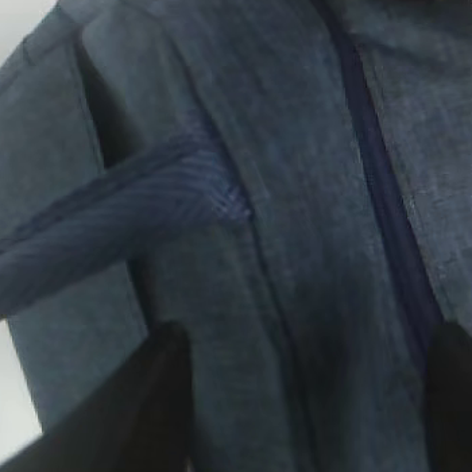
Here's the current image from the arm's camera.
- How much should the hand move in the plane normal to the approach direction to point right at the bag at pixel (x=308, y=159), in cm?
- 0.1 cm to the left, 3.7 cm up
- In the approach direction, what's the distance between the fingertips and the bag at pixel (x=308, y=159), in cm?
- 0.8 cm
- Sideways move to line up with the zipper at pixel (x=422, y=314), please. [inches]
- 0.8 in to the right
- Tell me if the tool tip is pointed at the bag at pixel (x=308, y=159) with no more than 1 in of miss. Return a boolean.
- False
